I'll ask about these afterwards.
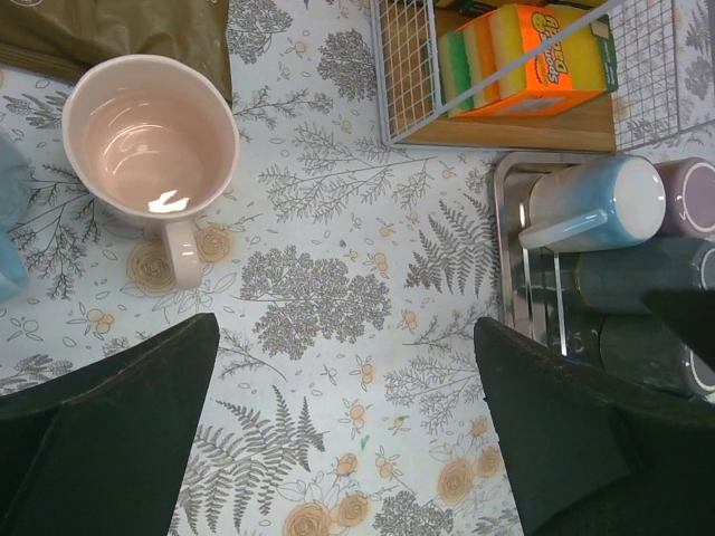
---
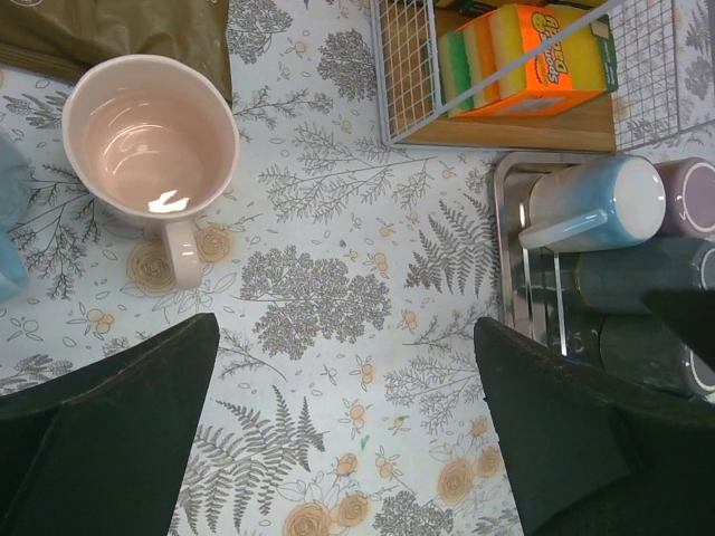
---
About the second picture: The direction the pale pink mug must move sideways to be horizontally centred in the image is right.
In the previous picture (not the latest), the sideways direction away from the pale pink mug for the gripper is right.
